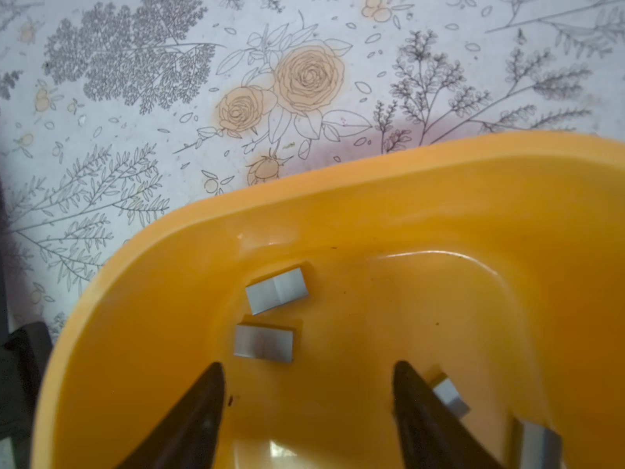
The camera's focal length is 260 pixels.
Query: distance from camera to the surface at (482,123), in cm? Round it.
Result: About 13 centimeters from the camera.
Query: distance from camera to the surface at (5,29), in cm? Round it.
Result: About 19 centimeters from the camera.
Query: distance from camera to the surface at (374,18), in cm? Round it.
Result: About 14 centimeters from the camera.
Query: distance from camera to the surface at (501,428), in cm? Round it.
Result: About 10 centimeters from the camera.
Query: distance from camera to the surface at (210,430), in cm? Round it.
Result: About 8 centimeters from the camera.
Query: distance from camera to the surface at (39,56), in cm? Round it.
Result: About 18 centimeters from the camera.
